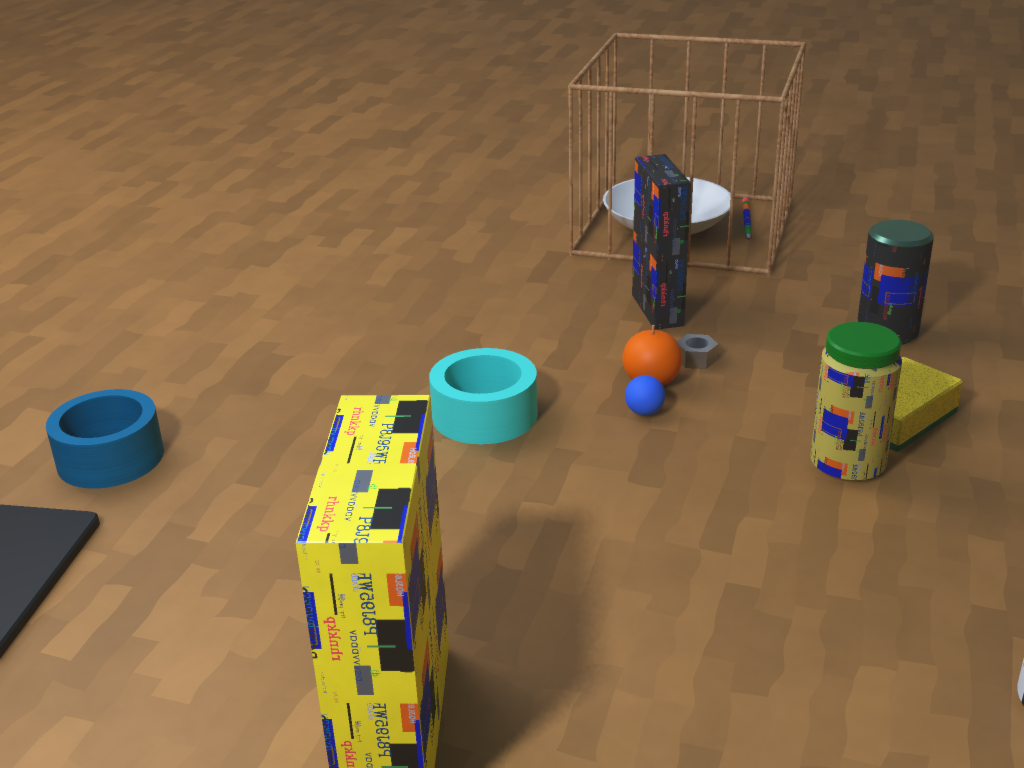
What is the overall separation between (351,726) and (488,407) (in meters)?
0.452

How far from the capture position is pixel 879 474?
1.121 m

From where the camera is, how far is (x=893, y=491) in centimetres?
109.8

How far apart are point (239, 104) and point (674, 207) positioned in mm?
1098

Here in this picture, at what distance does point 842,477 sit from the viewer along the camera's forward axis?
1106mm

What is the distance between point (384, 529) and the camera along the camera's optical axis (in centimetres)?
69.7

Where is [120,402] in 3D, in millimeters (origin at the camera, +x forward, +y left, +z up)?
(1194, 380, -18)

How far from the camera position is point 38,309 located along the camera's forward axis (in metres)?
1.467

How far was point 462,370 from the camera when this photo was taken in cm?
123.9

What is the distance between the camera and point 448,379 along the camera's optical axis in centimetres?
122.5

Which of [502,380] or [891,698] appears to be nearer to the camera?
[891,698]

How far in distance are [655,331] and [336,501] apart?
0.601 meters

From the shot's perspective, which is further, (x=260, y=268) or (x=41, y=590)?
(x=260, y=268)

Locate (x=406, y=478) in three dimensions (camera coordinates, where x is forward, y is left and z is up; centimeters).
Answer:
(74.0, 6.4, -5.7)

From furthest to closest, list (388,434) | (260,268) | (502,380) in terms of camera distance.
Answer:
(260,268)
(502,380)
(388,434)

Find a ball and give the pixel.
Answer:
(645, 395)

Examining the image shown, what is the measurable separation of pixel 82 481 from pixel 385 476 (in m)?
0.509

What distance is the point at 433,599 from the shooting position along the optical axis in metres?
0.836
